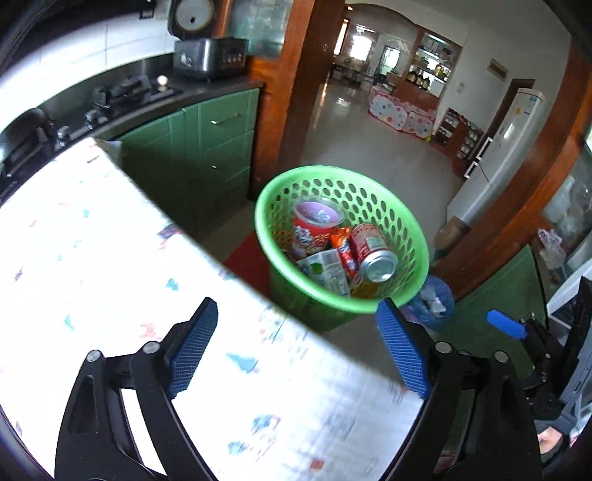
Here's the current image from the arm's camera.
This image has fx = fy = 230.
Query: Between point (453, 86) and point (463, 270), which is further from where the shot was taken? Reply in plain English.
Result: The more distant is point (453, 86).
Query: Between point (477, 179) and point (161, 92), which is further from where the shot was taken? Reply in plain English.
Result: The more distant is point (477, 179).
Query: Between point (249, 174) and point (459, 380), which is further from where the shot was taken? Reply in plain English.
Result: The more distant is point (249, 174).
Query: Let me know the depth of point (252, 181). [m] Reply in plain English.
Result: About 1.26 m.
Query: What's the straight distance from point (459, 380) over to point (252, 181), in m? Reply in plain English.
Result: Best guess: 1.30 m.
